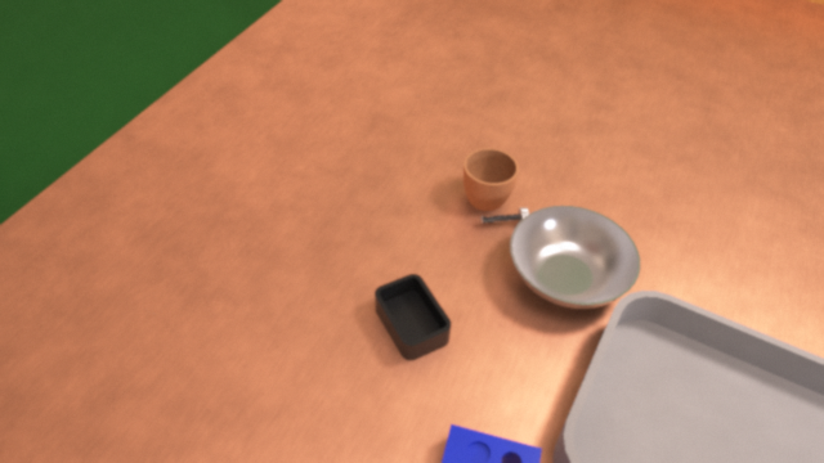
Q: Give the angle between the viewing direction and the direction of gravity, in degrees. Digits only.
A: 42
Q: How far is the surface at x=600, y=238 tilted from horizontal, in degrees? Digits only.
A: 52
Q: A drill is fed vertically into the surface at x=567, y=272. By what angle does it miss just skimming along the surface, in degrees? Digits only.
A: 90
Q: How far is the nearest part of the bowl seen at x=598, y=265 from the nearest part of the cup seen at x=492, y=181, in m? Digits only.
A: 0.050
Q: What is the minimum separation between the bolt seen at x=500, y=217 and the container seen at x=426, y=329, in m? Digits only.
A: 0.137
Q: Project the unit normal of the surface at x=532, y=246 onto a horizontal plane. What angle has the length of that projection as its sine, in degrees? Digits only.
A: 43
